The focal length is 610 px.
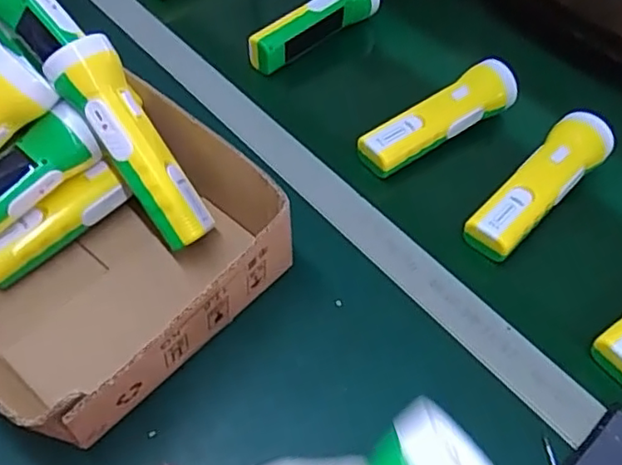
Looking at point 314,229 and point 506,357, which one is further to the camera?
point 314,229

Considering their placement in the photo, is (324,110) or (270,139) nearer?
(270,139)

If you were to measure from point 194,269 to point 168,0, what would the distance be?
0.438 meters

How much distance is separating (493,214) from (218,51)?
0.509 m

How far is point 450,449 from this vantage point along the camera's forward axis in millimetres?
236

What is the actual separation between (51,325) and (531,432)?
0.350m

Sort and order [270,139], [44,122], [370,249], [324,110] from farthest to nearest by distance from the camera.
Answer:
[324,110] → [270,139] → [370,249] → [44,122]

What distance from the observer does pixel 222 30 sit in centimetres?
83.8

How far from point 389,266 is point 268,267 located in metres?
0.107

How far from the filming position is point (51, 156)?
1.530ft

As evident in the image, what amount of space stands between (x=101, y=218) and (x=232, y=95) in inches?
8.03

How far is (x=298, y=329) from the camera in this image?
0.468 meters

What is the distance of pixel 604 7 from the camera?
663 millimetres

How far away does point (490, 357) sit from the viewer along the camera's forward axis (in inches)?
17.88

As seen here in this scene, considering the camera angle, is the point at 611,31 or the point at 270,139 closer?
the point at 270,139

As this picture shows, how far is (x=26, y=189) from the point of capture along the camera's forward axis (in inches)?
17.75

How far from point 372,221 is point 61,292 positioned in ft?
0.851

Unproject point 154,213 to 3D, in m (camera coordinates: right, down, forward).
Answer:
(-0.119, -0.014, 0.465)

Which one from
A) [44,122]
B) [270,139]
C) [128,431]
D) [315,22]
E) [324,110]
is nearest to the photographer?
[128,431]

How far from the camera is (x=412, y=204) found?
616 millimetres

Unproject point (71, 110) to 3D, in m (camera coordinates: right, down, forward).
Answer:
(-0.181, -0.093, 0.463)

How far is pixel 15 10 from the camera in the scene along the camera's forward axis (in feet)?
1.637

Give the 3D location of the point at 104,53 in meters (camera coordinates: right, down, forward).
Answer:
(-0.153, -0.132, 0.451)
